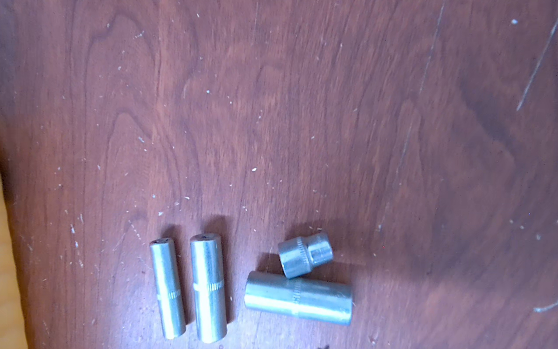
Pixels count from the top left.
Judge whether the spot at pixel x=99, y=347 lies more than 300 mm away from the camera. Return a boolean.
False
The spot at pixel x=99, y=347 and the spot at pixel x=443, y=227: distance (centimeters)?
19.2 cm.
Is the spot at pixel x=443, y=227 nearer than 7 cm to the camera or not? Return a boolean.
False
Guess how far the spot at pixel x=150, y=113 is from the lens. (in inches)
5.9 in.
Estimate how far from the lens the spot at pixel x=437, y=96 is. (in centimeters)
12.6 cm.
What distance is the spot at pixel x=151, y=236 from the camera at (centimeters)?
15.2 cm.
